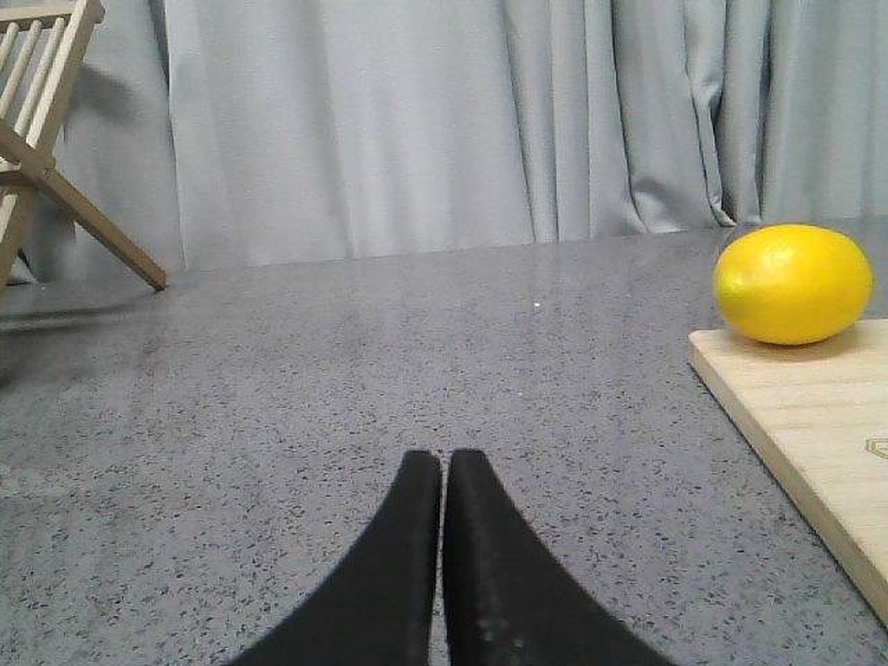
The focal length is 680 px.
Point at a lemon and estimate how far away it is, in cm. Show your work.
Pixel: (791, 283)
Opposite edges: (793, 224), (793, 344)
Span in the image = 344 - 224 = 120 px
Physical span: about 6.3 cm
Depth = focal length * physical span / span in the image = 680 * 6.3 / 120 = 35.7 cm
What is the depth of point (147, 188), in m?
0.721
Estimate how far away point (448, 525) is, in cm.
10.1
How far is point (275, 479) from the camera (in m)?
0.330
